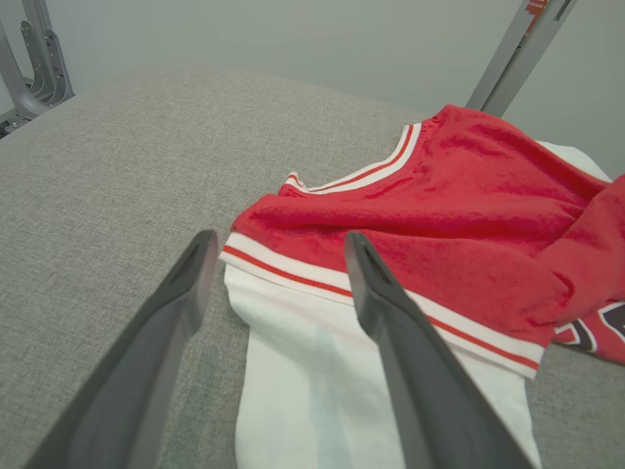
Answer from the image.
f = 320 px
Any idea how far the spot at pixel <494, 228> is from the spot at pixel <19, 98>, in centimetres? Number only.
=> 100.4
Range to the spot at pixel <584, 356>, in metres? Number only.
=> 0.187
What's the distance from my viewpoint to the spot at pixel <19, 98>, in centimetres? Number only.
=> 66.8
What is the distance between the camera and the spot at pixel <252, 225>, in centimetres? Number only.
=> 17.0
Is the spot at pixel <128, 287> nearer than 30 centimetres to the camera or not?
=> yes
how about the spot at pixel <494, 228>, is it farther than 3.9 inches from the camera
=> yes
